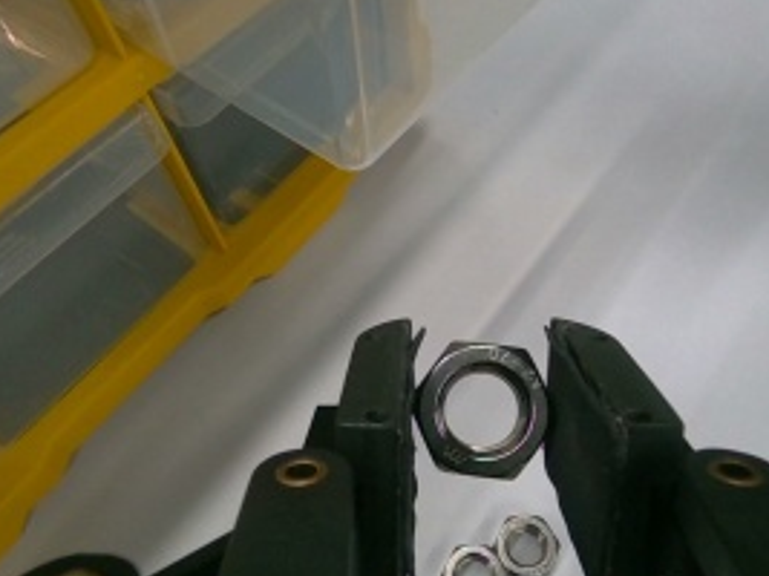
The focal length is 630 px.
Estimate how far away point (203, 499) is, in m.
0.24
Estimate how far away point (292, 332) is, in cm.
27.1
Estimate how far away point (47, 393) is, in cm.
22.8
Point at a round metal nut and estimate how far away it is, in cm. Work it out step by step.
Position in the image: (496, 459)
Opposite edges: (483, 344), (483, 476)
Apparent size = 476 - 344 = 132 px
Physical size ≈ 1.9 cm
Depth = focal length · physical size / apparent size = 630 · 1.9 / 132 = 9.1 cm
